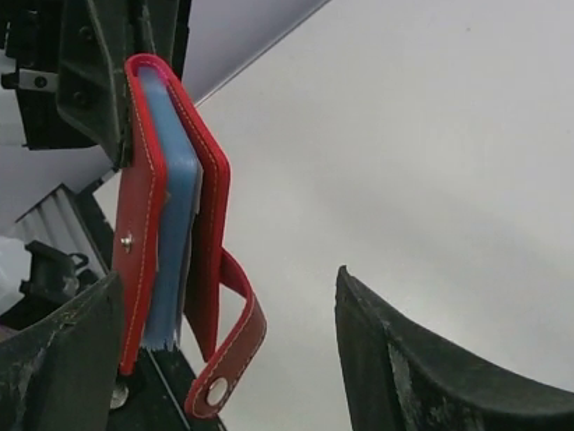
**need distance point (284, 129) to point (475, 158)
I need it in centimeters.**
24.2 cm.

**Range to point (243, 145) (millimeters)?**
717 mm.

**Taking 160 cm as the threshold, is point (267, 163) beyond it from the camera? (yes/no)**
No.

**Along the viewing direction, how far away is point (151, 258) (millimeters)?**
175 mm.

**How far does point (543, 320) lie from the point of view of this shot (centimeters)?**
46.5 cm.

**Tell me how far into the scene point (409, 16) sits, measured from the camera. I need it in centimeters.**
73.4 cm.

